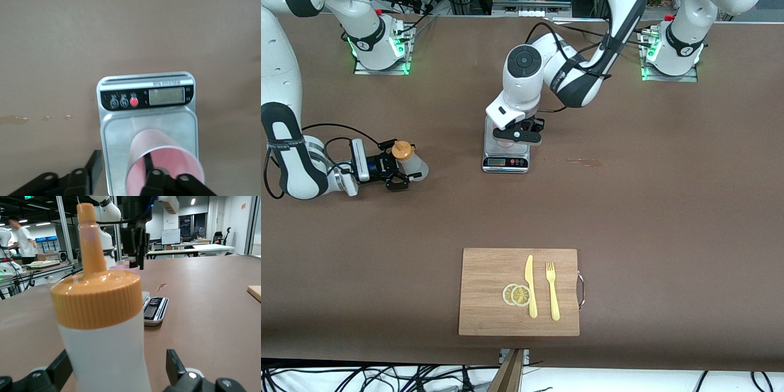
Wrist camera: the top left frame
Can you confirm the jaws are lined up with the cup seen at <163, 163> to within 30 millimeters?
A: No B: Yes
A

would 30 millimeters of forward travel leave the gripper short of the cup seen at <163, 163>
A: Yes B: No
A

